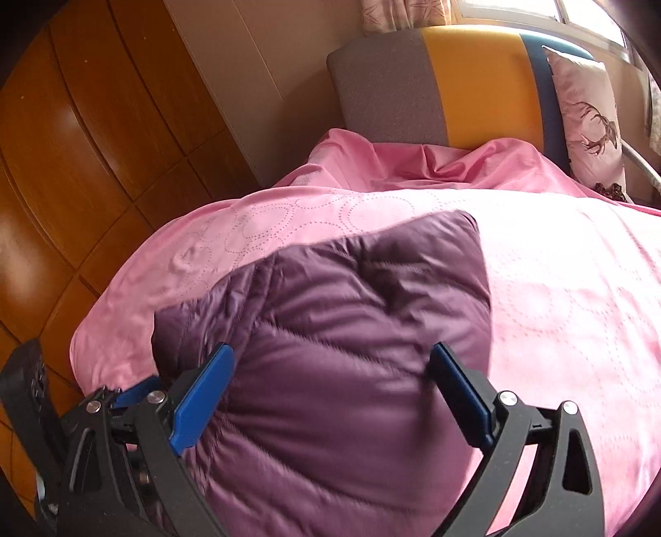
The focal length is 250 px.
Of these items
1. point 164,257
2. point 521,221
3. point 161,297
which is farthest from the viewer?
point 164,257

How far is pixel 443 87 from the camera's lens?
607 mm

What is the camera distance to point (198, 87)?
1.02m

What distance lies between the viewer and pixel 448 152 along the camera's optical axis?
725 mm

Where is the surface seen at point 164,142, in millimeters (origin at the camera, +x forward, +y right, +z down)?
(954, -842, -678)

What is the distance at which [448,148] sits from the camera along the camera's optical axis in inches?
28.74

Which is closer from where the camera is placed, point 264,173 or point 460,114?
point 460,114

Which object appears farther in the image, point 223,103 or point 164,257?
point 223,103

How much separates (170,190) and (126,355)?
1.02 metres

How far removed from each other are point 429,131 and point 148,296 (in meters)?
0.96

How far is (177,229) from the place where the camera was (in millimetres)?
660

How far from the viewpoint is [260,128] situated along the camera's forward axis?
1216mm

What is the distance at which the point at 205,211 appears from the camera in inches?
26.57

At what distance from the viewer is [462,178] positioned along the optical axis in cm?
66.1

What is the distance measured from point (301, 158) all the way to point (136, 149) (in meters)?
0.89

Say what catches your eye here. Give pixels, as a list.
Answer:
- jacket (342, 330)

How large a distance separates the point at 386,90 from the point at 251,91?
0.79 m

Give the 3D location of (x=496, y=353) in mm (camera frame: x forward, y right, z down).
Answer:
(192, 155, 72)
